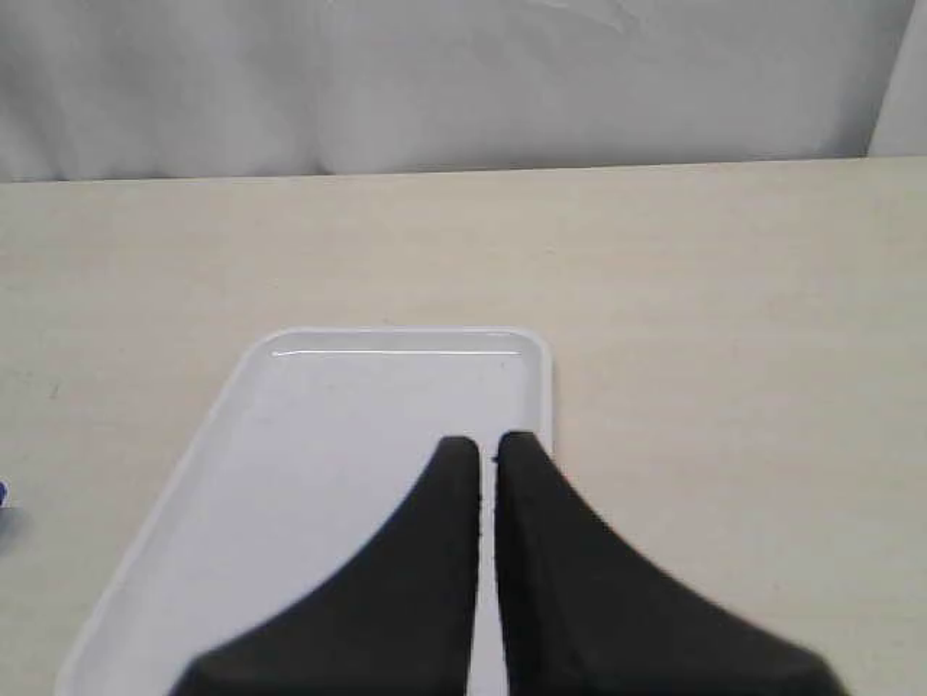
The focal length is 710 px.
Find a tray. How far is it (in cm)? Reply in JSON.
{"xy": [281, 486], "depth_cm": 37.0}
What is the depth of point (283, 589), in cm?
32.1
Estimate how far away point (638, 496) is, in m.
0.344
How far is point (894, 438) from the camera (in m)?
0.363
